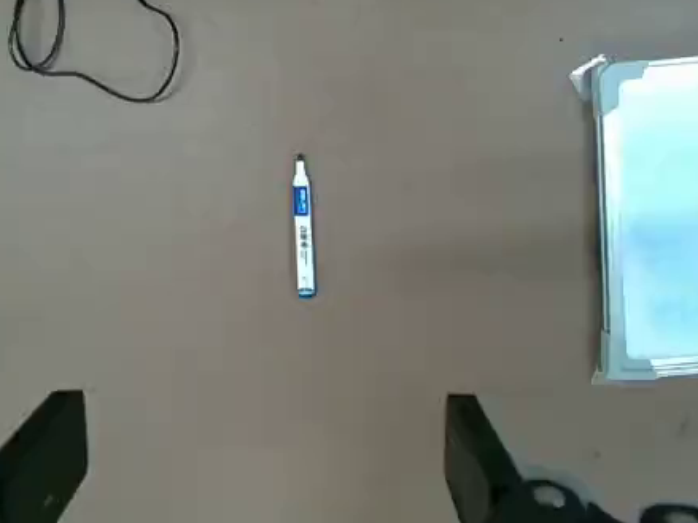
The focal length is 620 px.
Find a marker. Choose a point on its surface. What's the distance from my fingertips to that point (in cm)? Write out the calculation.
Where the fingertips would meet: at (269, 402), depth ≈ 15.6 cm
Marker: at (304, 231), depth ≈ 58.6 cm
Ahead = object depth - fingertip depth = 58.6 - 15.6 = 43.0 cm
Right of the fingertips ≈ 1.1 cm
Down from the fingertips ≈ -2.4 cm
Distance = √(ahead² + right² + down²) = √(43.0² + 1.1² + (-2.4)²) = 43.1 cm
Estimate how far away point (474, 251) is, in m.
0.586
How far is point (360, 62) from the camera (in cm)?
57.4
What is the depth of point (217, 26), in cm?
57.8
